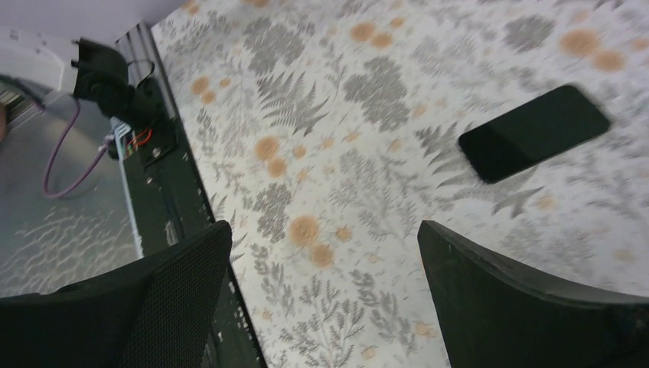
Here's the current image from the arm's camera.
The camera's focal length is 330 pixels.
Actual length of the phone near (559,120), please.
I make the phone near (559,120) about 14.4cm.
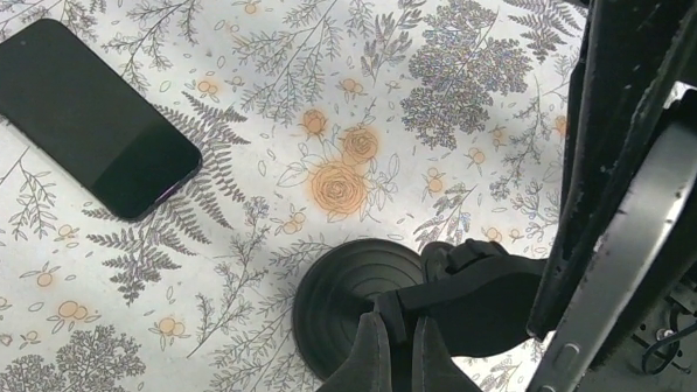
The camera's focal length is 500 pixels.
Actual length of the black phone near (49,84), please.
I make the black phone near (49,84) about 14.7cm.
